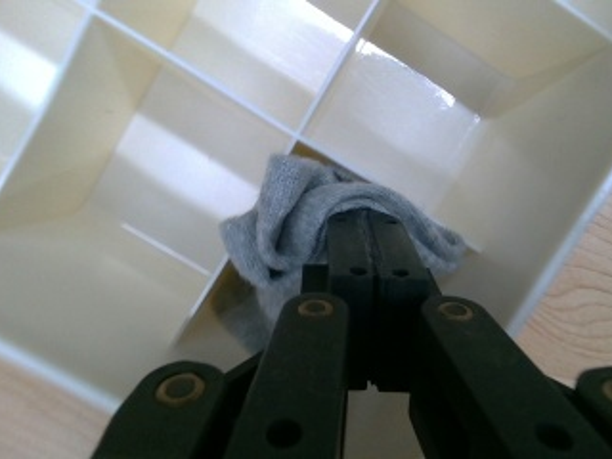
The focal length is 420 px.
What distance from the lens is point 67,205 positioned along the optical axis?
0.468ft

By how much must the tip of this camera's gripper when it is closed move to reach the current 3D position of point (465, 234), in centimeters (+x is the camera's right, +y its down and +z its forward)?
(3.4, -0.7, 1.1)

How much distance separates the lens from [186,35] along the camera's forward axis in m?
0.146

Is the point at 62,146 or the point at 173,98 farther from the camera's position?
the point at 173,98

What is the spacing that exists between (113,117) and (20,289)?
0.065 metres

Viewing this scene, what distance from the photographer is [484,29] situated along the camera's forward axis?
130mm

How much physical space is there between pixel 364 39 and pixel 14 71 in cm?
12.3

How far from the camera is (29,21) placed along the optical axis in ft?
0.479

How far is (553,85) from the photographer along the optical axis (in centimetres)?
11.9

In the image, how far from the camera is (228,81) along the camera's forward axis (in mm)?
148

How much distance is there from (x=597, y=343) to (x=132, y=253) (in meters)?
0.184

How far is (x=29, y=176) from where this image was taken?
0.114 m

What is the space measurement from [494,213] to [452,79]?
0.061m

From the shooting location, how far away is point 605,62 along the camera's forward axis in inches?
3.97

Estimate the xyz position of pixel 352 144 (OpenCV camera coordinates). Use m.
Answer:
(0.017, -0.031, 0.151)

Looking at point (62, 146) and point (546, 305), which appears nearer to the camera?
point (62, 146)

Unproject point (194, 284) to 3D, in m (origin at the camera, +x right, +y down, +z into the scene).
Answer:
(-0.040, 0.020, 0.152)

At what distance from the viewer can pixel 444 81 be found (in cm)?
14.8

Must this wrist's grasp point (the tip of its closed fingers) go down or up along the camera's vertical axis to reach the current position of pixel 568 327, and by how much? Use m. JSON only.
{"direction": "down", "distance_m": 0.031}

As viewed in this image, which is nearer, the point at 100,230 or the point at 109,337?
the point at 109,337

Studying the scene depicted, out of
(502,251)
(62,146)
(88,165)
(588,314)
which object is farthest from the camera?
(588,314)

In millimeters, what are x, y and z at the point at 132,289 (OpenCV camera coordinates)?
(-53, 18, 129)

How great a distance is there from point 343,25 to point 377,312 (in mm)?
111

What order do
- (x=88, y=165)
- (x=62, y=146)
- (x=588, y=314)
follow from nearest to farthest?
(x=62, y=146) → (x=88, y=165) → (x=588, y=314)

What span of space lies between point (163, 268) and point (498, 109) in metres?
0.133

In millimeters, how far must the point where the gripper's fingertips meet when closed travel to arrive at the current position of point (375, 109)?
65

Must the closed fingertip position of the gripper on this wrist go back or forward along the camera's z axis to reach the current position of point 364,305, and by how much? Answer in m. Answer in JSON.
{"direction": "back", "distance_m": 0.034}
